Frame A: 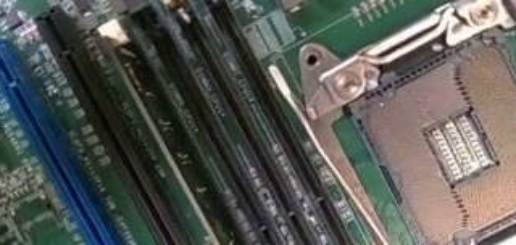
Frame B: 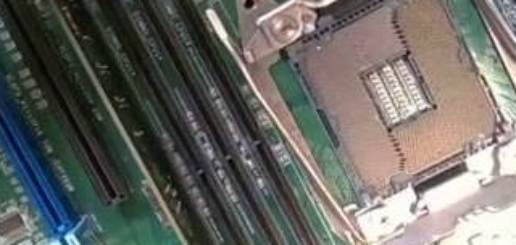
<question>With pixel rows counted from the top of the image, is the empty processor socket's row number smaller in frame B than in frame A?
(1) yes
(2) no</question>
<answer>(1)</answer>
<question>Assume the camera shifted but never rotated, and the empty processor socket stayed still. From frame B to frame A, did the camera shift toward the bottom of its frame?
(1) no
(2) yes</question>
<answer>(1)</answer>
